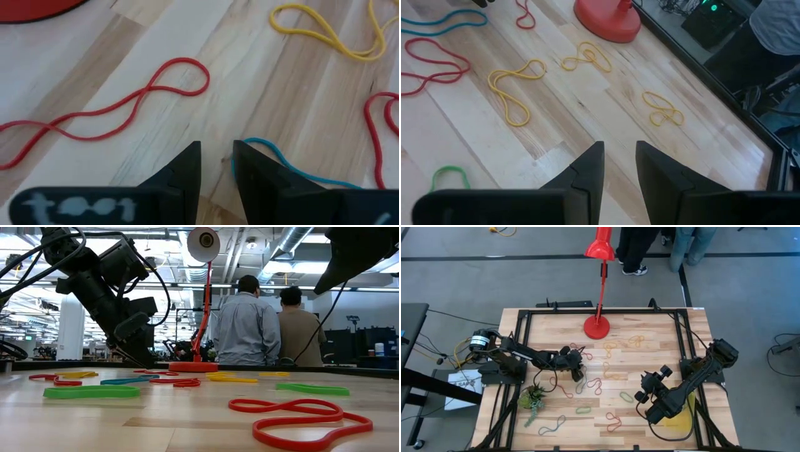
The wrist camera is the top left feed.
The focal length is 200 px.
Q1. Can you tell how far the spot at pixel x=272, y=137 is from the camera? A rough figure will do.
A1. The spot at pixel x=272, y=137 sits about 5 in away.

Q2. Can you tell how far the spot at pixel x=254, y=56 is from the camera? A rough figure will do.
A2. The spot at pixel x=254, y=56 sits about 6 in away.

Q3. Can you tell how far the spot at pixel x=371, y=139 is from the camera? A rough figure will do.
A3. The spot at pixel x=371, y=139 sits about 5 in away.

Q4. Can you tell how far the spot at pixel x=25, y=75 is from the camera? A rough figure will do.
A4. The spot at pixel x=25, y=75 sits about 5 in away.

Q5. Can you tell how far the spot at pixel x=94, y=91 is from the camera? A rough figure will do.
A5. The spot at pixel x=94, y=91 sits about 5 in away.

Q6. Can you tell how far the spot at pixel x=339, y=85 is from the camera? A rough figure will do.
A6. The spot at pixel x=339, y=85 sits about 6 in away.

